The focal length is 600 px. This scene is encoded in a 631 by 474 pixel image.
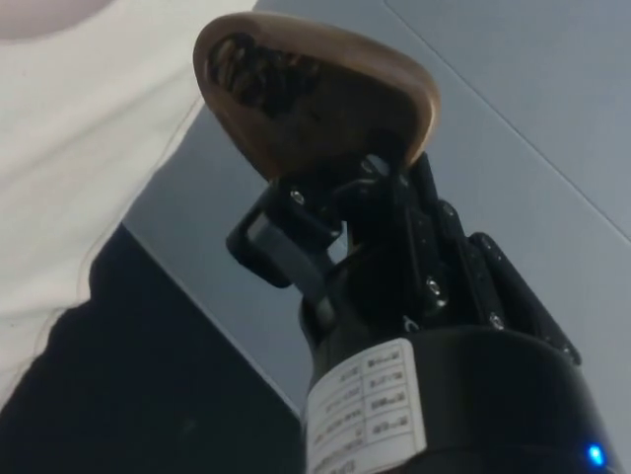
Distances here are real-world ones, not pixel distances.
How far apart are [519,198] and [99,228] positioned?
0.44 m

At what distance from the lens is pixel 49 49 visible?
1.060 feet

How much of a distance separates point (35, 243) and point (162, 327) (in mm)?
302

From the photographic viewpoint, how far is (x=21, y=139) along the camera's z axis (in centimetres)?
35.7

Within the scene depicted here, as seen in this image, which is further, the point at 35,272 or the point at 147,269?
the point at 147,269

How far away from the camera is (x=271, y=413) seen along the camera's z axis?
29.70 inches

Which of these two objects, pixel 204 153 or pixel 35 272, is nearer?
pixel 35 272

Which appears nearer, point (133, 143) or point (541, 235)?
point (133, 143)

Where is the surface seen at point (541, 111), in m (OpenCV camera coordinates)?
(0.235, -0.143, 0.635)

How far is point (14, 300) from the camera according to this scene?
1.664 ft

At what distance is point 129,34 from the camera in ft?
1.20

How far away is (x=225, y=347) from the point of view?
749mm

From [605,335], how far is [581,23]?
32.6 centimetres

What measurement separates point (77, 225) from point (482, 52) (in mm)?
451

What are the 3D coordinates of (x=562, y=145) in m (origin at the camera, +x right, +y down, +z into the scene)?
(0.256, -0.106, 0.631)

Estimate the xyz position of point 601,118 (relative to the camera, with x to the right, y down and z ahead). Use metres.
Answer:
(0.286, -0.130, 0.609)

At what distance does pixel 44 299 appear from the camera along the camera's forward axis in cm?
54.7

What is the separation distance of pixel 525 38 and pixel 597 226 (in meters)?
0.21

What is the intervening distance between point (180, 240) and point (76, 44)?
0.41m

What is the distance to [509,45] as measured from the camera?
63.7 cm

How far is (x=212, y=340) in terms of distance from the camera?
2.466ft
